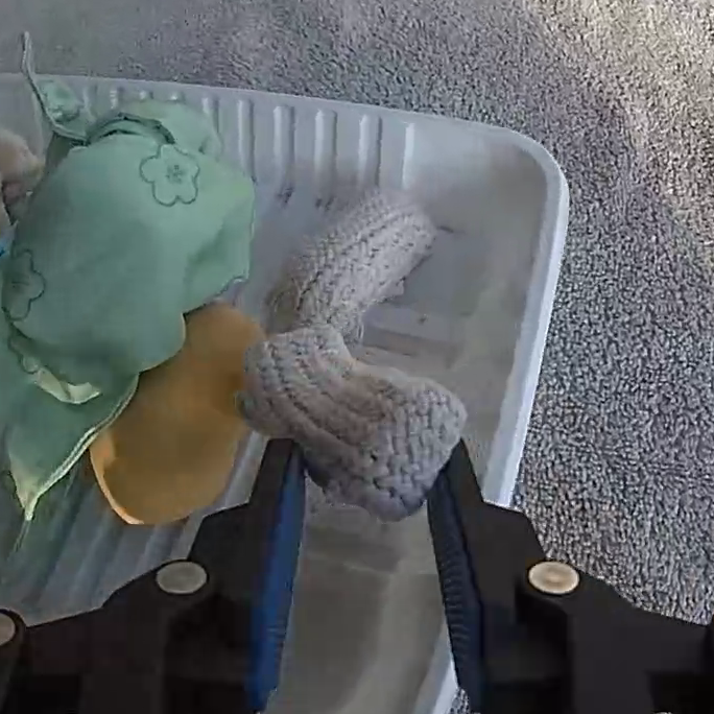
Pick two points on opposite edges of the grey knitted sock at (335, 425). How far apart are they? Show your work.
Physical span ≈ 2.3 cm
Endpoints: (312, 470), (369, 364)
Apparent span = √((369 - 312)² + (470 - 364)²) = 120 px
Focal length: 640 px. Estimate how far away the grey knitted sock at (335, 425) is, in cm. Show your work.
Distance from the camera = focal length × physical span / apparent span = 640 × 2.3 / 120 = 12.3 cm
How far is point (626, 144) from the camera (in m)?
0.227
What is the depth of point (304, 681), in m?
0.133
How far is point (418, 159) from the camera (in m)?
0.203
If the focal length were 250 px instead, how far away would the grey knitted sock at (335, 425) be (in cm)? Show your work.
Distance from the camera = focal length × physical span / apparent span = 250 × 2.3 / 120 = 4.8 cm
